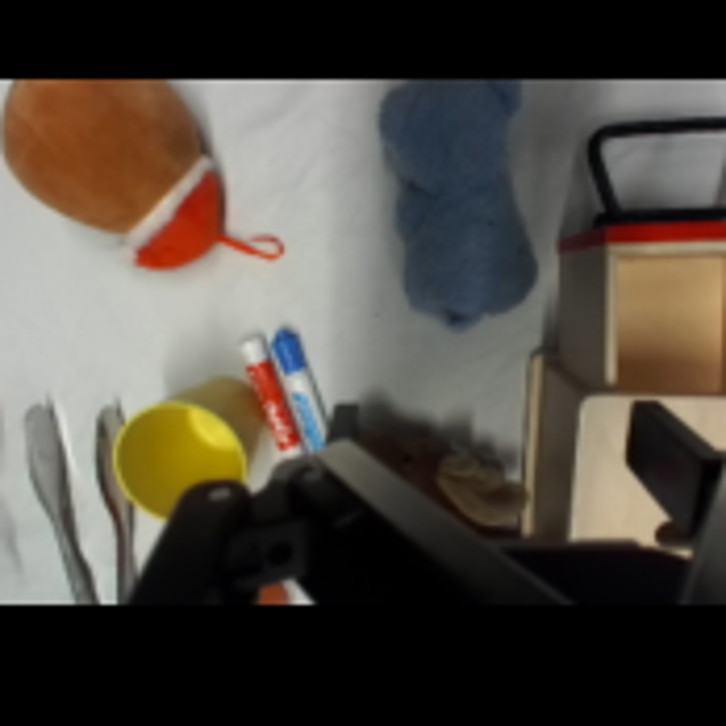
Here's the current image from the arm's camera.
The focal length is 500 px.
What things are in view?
A yellow cup, two markers, metal cutlery, a brown and red soft item, a blue fuzzy bundle, a wooden box-like object and a dark gripper are in view.
Does the yellow cup seen at (181,456) lie beyond 20 cm of the camera?
Yes.
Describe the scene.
A dark gripper reaches over a white cloth surface holding a yellow cup, two markers and some metal cutlery. A brown and red plush-looking item and a blue fuzzy bundle lie further up. On the right is a light wooden box-like object with a red edge and a black handle.
From where the camera is, is the point seen at (114,156) the more distant one compared to the point seen at (719,319)?
No.
what is distance between the yellow cup seen at (181,456) and the point seen at (114,156)
(Unit: centimeters) Reply in plain English.
Best guess: 19.7 cm.
The spot at pixel (598,310) and the point seen at (719,319): distance? (Unit: centimeters) Reply in plain English.
I'd say 13.0 cm.
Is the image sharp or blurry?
Blurry
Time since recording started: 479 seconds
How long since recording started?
It has been 479 seconds since recording started.
